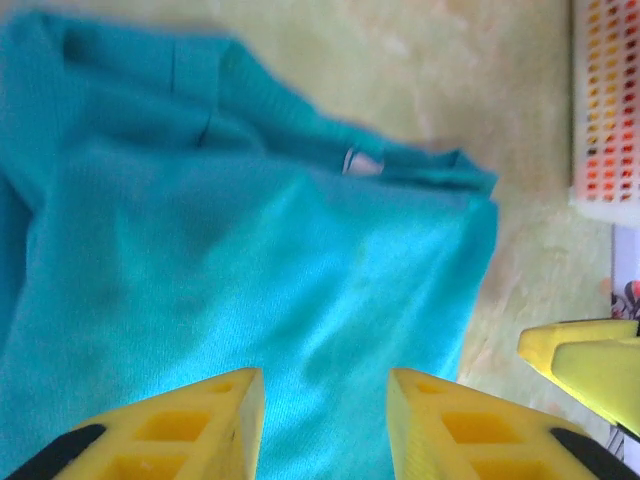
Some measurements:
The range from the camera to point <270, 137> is 156 millimeters.
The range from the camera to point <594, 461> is 55 millimeters.
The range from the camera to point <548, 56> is 338 millimeters.
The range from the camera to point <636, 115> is 322 millimeters.
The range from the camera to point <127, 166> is 105 millimeters.
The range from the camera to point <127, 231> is 104 millimeters.
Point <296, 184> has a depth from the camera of 120 millimeters.
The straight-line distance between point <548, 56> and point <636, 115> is 86 millimeters.
